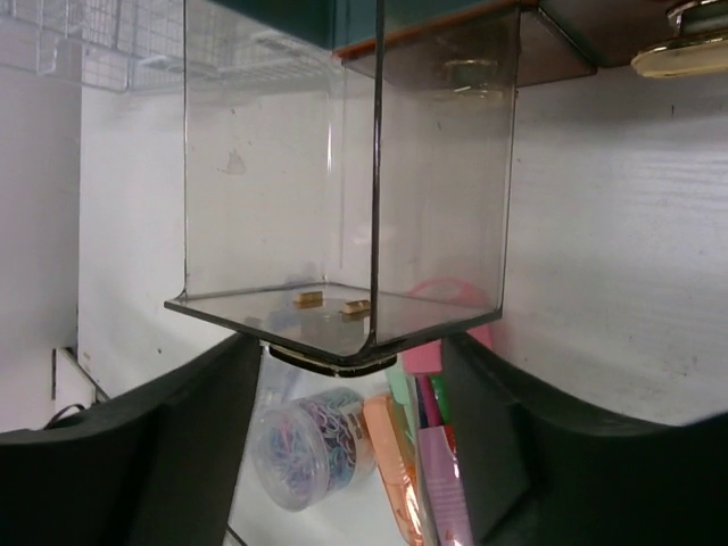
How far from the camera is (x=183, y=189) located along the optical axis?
1.391 ft

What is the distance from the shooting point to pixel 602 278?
185 mm

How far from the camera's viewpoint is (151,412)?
0.080 meters

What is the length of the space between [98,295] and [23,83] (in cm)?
36.2

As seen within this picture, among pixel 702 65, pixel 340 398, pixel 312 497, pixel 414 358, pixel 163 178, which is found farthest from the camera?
pixel 163 178

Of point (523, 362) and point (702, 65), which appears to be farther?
point (523, 362)

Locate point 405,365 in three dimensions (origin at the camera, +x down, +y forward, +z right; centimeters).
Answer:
(4.2, 20.9, 1.8)

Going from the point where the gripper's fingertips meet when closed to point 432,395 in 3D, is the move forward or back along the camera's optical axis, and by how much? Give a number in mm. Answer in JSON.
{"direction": "forward", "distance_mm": 52}

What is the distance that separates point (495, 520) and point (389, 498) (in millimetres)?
184

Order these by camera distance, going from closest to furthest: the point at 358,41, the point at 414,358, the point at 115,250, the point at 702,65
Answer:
the point at 702,65
the point at 358,41
the point at 414,358
the point at 115,250

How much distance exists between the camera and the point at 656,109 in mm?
169

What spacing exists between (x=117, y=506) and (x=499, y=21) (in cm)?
15.7

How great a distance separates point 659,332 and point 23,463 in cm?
19.5

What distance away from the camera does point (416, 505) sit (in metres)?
0.241

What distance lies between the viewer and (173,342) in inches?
18.23

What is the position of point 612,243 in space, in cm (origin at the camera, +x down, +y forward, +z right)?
(-1.3, 18.2, 10.0)

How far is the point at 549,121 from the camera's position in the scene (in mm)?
196

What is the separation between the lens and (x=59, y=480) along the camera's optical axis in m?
0.053

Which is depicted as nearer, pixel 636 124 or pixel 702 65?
pixel 702 65

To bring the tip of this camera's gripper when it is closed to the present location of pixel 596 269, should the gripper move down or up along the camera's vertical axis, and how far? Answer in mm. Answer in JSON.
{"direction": "up", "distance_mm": 22}

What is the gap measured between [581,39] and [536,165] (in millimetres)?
60

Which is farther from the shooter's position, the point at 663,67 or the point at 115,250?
the point at 115,250

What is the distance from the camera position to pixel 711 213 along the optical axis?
15.9cm

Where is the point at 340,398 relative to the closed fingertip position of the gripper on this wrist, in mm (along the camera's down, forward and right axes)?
(57, 129, -11)

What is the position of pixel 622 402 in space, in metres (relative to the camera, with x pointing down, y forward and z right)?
(0.051, 0.182, 0.105)

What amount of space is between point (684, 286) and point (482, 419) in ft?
0.388

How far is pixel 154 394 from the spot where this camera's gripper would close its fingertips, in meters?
0.070
